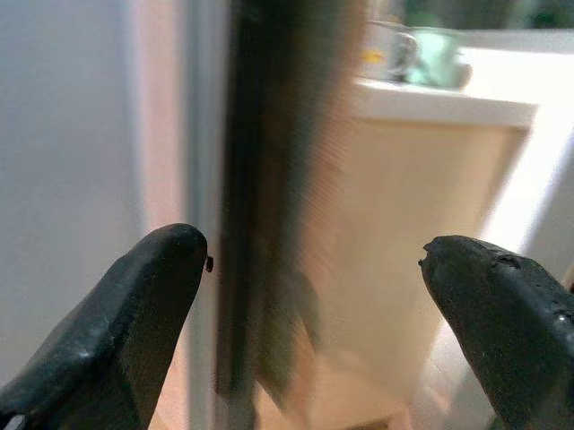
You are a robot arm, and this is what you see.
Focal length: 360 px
Q: Tell me how far into the scene pixel 431,272 sits, measured from the camera.
A: 9.9 centimetres or so.
Q: nearer the camera? pixel 560,164 or pixel 451,296
A: Pixel 451,296 sits closer.
Q: Say the depth of pixel 541,134.
A: Close to 50.9 centimetres.
